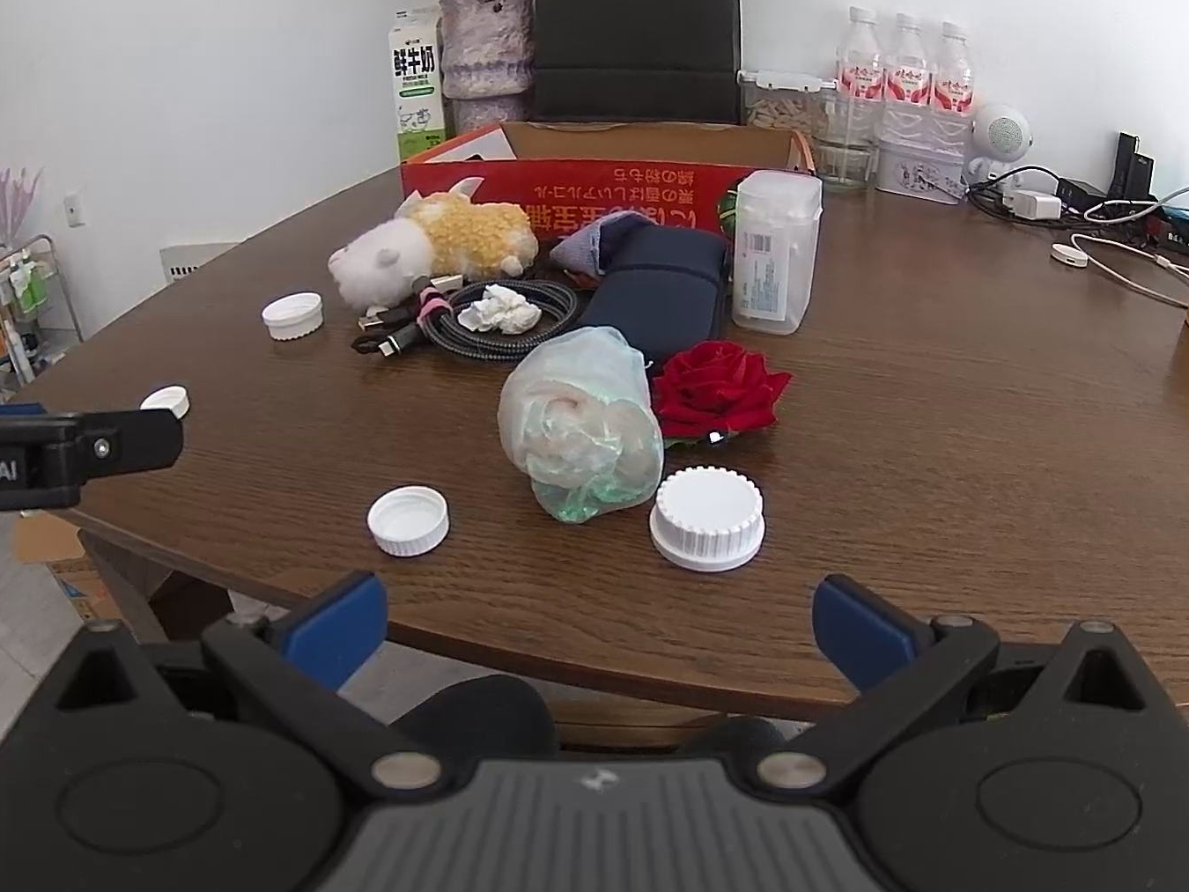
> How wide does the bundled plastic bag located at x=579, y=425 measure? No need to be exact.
approximately 5 centimetres
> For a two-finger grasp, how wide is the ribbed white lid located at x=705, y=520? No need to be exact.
approximately 4 centimetres
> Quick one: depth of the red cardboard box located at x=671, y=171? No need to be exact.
approximately 45 centimetres
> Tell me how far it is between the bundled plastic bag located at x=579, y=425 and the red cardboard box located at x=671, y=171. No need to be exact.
approximately 30 centimetres
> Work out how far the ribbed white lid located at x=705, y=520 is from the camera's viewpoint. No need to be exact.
approximately 22 centimetres
